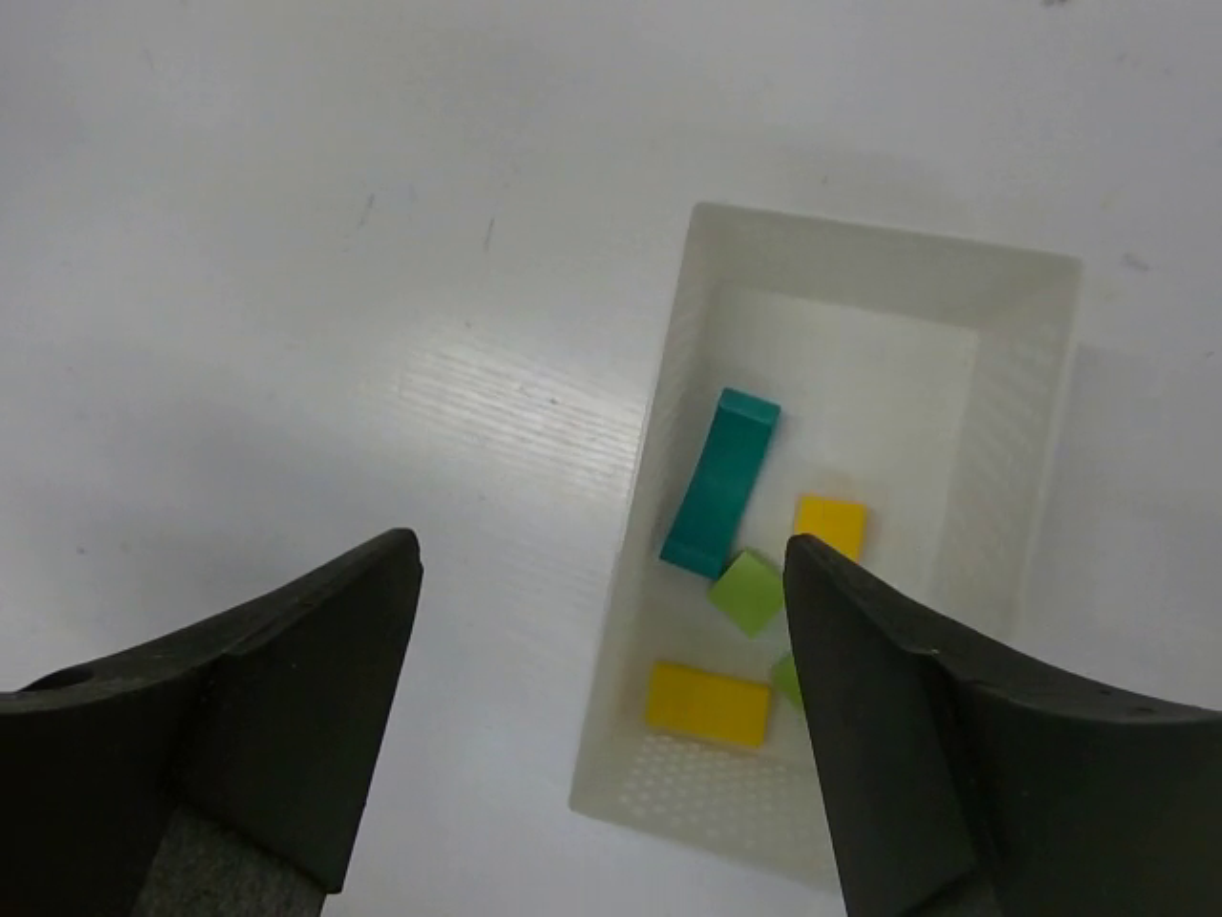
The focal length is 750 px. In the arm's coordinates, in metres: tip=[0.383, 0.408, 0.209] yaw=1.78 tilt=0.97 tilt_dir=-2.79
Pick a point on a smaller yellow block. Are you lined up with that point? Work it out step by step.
Smaller yellow block: at (833, 520)
Going straight down, the gripper lands at: (697, 531)
Error right in the image ≈ 0.056 m
Error up in the image ≈ 0.005 m
Image right, in the arm's axes = (cos(yaw), sin(yaw)) = (cos(1.78), sin(1.78)) = (-0.208, 0.978)
Image up, in the arm's axes = (-sin(yaw), cos(yaw)) = (-0.978, -0.208)
Move = error right · image right + error up · image up = 0.056 · (-0.208, 0.978) + 0.005 · (-0.978, -0.208) = (-0.017, 0.054) m
New position = tip + move = (0.383, 0.408) + (-0.017, 0.054) = (0.366, 0.462) m
Length of the move = √((-0.017)² + 0.054²) = 0.057 m
Lined up (within 0.02 m)? 0.057 ≥ 0.02, so no
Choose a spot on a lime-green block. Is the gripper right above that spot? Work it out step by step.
Lime-green block: at (749, 591)
Going straight down, the gripper lands at: (697, 531)
Error right in the image ≈ 0.022 m
Error up in the image ≈ -0.024 m
Image right, in the arm's axes = (cos(yaw), sin(yaw)) = (cos(1.78), sin(1.78)) = (-0.208, 0.978)
Image up, in the arm's axes = (-sin(yaw), cos(yaw)) = (-0.978, -0.208)
Move = error right · image right + error up · image up = 0.022 · (-0.208, 0.978) + (-0.024) · (-0.978, -0.208) = (0.019, 0.027) m
New position = tip + move = (0.383, 0.408) + (0.019, 0.027) = (0.402, 0.435) m
Length of the move = √(0.019² + 0.027²) = 0.033 m
Lined up (within 0.02 m)? 0.033 ≥ 0.02, so no
